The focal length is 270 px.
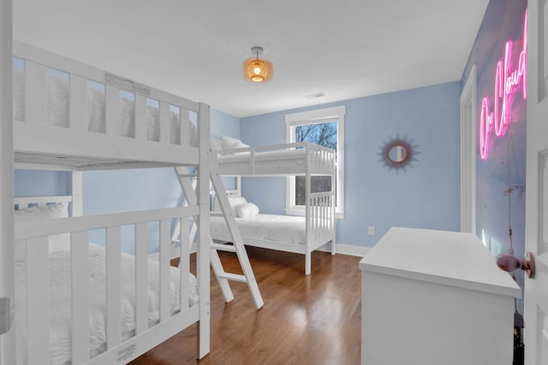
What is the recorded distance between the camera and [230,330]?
1742 mm

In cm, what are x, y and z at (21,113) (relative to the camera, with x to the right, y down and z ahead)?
(-75, -21, 81)

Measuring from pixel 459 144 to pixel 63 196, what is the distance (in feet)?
12.9

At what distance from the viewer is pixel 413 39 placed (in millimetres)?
2088

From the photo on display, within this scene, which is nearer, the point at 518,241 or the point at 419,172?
the point at 518,241

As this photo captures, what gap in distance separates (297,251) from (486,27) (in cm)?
239

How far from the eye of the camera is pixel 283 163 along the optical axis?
3027 millimetres

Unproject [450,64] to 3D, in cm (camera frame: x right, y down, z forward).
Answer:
(166, -111, 254)

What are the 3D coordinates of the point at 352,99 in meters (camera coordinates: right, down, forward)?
(1.03, -1.09, 3.56)

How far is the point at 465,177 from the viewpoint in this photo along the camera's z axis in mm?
2799

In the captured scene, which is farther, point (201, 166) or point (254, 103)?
point (254, 103)

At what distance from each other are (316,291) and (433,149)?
6.90 feet

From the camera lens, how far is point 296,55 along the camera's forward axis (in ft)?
7.62

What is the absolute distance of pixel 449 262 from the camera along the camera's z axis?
1.02 m

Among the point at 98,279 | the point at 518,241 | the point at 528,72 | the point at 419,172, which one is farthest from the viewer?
the point at 419,172

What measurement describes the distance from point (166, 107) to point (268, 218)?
262 cm

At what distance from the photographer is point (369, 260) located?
3.35 ft

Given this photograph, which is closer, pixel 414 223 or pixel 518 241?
pixel 518 241

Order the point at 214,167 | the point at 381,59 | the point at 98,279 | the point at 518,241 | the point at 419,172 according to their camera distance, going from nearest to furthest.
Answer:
1. the point at 518,241
2. the point at 98,279
3. the point at 214,167
4. the point at 381,59
5. the point at 419,172

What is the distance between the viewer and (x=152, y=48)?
85.4 inches

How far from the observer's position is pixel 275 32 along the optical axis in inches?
77.1

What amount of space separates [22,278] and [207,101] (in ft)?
8.89

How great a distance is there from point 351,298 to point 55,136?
2200 millimetres
